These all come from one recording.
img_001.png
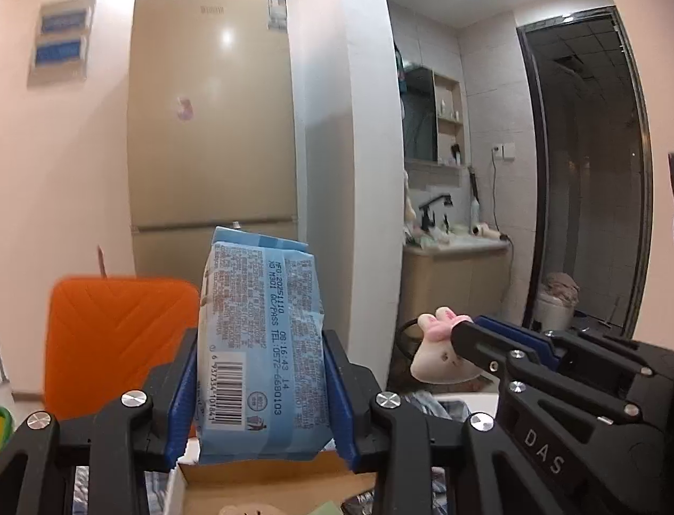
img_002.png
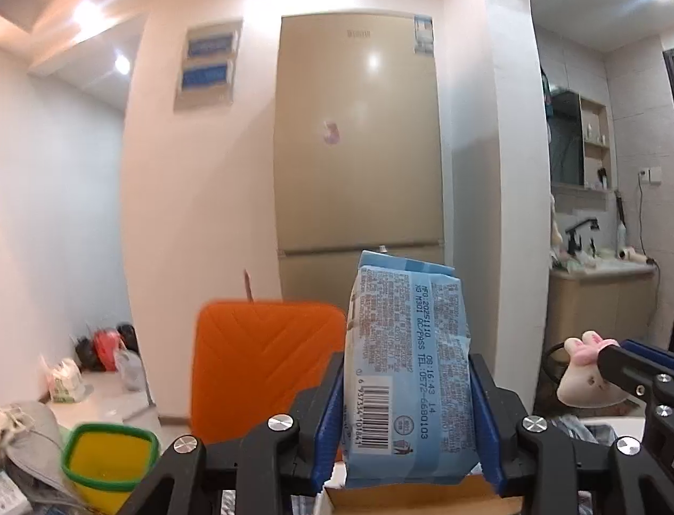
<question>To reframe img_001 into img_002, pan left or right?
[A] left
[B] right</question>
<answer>A</answer>
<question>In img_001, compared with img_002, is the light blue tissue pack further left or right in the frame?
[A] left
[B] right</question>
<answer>A</answer>
